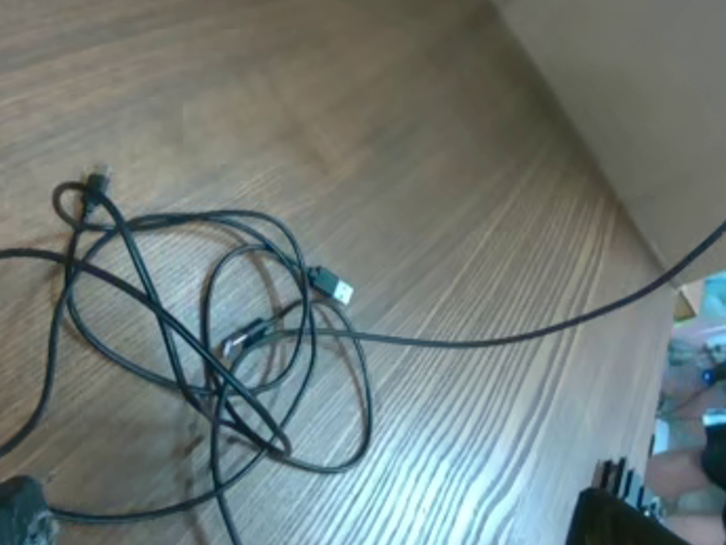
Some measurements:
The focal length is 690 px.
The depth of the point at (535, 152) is 774 mm.
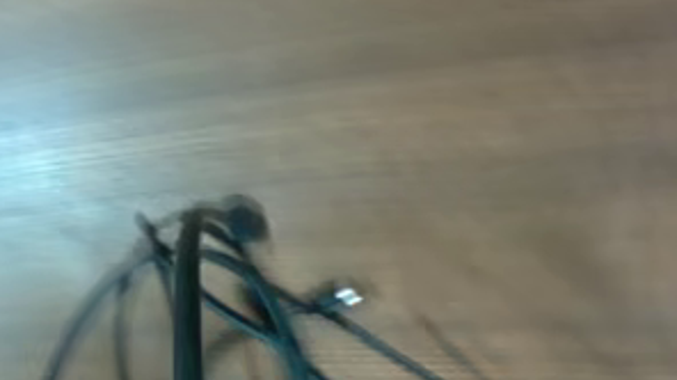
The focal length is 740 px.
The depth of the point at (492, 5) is 302 mm.
